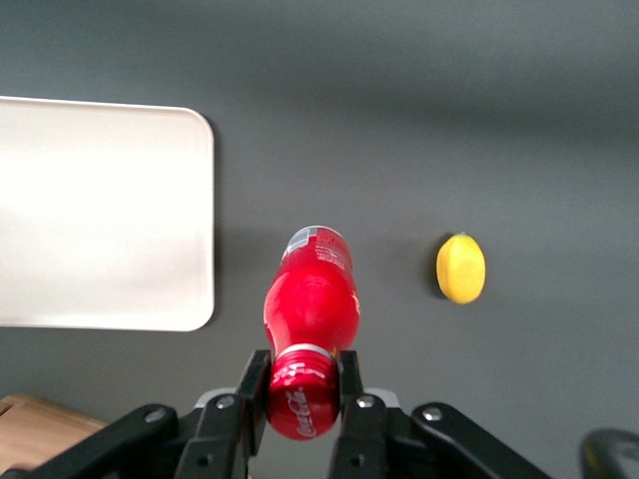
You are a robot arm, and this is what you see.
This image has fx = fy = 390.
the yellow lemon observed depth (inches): 17.9
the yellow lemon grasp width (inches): 2.2
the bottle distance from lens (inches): 6.5
